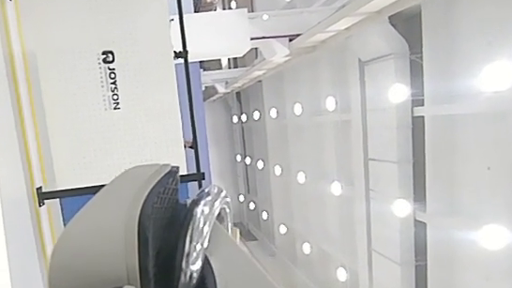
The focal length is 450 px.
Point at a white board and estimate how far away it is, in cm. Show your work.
Location: (96, 36)
Edges: (35, 88), (175, 69)
Apparent span = sqrt((175 - 35)^2 + (88 - 69)^2) = 141 px
Real span: about 91.8 cm
Depth = focal length * real span / apparent span = 450 * 91.8 / 141 = 293.0 cm
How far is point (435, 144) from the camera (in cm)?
683.1
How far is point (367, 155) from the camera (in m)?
8.105
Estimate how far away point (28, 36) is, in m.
2.851
